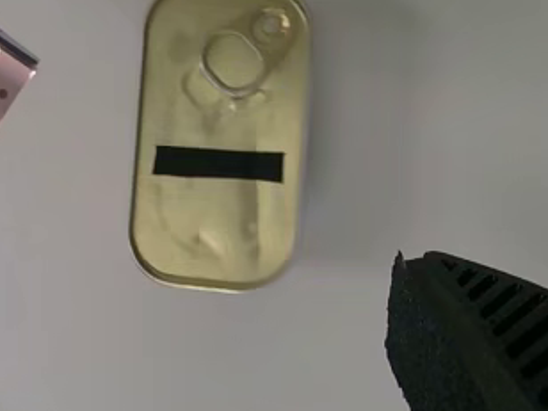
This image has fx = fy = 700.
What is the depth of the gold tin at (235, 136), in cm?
22.3
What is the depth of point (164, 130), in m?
0.225
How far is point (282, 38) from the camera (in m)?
0.219
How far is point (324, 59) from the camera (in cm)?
26.9
